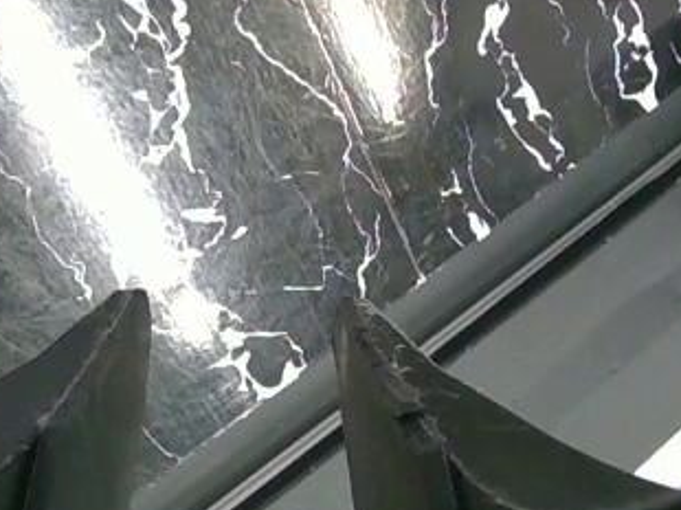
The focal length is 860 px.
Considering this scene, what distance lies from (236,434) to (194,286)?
6.3cm

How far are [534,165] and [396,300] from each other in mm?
85

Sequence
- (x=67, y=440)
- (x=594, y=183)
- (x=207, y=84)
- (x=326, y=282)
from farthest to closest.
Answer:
(x=594, y=183), (x=326, y=282), (x=207, y=84), (x=67, y=440)

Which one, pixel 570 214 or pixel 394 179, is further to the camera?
pixel 570 214

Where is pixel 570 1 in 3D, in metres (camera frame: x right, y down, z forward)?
(0.096, -0.107, 0.363)

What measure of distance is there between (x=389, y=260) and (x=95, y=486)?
0.258 metres

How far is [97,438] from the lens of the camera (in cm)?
9.5

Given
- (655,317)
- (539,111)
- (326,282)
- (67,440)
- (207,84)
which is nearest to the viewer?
(67,440)

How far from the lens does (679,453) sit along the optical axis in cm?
45.8

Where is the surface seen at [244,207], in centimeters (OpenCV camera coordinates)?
(-3.5, -1.7, 31.1)

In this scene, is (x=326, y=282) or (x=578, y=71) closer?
(x=326, y=282)

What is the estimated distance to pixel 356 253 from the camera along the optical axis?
339 mm

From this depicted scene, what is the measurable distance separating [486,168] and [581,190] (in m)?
0.055

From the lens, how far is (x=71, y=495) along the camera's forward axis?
8.3 cm

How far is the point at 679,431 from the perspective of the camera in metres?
0.454

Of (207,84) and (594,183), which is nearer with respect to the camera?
(207,84)

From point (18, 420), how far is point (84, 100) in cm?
20.8

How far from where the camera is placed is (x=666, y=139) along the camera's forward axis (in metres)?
0.413

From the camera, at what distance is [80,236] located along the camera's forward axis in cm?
28.2

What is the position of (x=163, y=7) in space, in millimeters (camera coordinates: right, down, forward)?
(-59, -83, 278)

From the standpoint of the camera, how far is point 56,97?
0.268 metres

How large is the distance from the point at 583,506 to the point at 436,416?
0.047 meters

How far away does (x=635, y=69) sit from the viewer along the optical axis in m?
0.390
